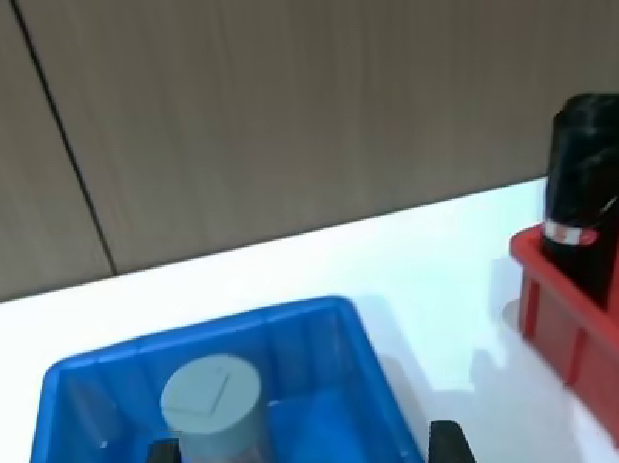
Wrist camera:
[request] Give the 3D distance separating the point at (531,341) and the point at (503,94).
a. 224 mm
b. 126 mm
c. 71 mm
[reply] a
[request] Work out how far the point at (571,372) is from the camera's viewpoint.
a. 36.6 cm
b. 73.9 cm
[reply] a
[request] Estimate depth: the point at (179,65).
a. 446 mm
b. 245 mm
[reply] a
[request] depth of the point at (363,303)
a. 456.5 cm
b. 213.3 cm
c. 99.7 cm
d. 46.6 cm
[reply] d
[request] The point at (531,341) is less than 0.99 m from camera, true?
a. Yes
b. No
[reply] a
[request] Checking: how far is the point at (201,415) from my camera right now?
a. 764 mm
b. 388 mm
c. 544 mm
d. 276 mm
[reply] d
